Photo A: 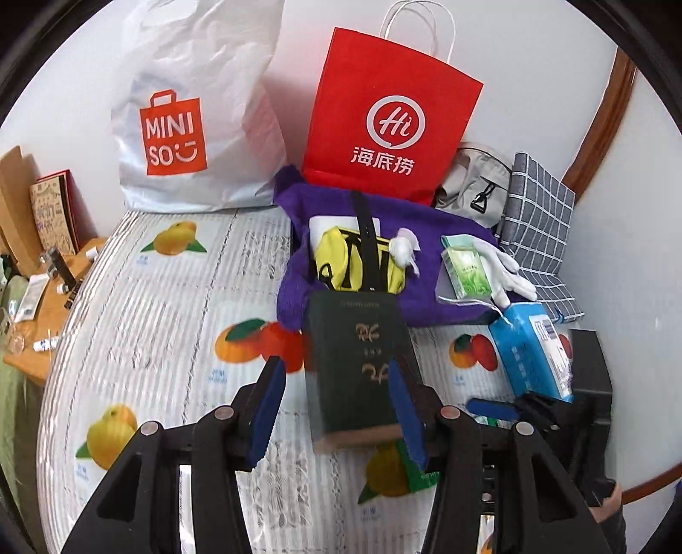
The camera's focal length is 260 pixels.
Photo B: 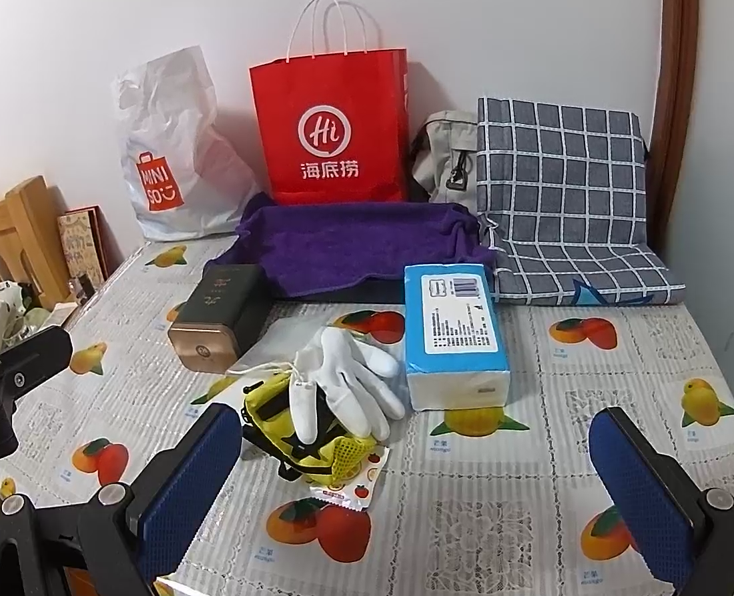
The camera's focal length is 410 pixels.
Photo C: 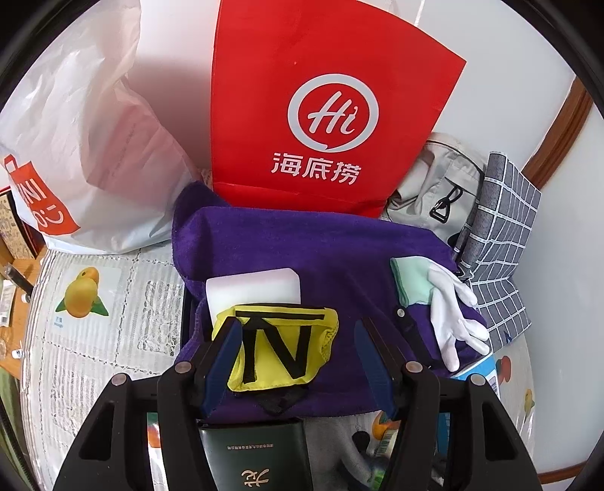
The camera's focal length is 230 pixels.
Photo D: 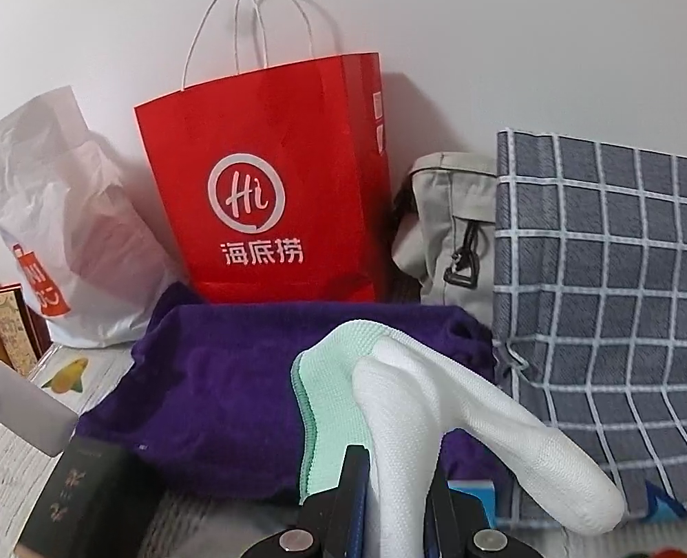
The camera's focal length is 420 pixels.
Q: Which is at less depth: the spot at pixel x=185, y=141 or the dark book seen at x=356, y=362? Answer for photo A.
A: The dark book seen at x=356, y=362.
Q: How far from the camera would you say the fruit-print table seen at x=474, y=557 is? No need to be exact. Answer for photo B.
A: Approx. 0.25 metres.
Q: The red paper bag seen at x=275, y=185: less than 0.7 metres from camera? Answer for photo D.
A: Yes.
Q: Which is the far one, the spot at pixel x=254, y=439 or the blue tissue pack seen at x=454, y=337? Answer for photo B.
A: The blue tissue pack seen at x=454, y=337.
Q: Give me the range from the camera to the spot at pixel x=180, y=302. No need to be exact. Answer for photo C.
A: Approx. 0.21 metres.
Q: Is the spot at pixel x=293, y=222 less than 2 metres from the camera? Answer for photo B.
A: Yes.
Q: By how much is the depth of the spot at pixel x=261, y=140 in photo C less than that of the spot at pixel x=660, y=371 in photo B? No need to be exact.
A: 0.16 metres.
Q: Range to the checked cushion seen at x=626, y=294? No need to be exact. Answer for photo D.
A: Approx. 0.29 metres.
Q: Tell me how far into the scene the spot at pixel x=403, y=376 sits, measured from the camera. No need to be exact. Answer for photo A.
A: Approx. 0.10 metres.
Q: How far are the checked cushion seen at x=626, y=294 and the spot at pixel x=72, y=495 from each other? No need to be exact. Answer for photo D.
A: Approx. 0.46 metres.
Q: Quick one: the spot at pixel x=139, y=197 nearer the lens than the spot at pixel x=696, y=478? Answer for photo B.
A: No.
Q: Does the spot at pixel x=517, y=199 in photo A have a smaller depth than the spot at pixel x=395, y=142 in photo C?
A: No.
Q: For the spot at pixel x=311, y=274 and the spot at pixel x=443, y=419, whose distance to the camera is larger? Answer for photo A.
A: The spot at pixel x=311, y=274.
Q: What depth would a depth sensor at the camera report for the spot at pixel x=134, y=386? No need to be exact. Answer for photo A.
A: Approx. 0.17 metres.
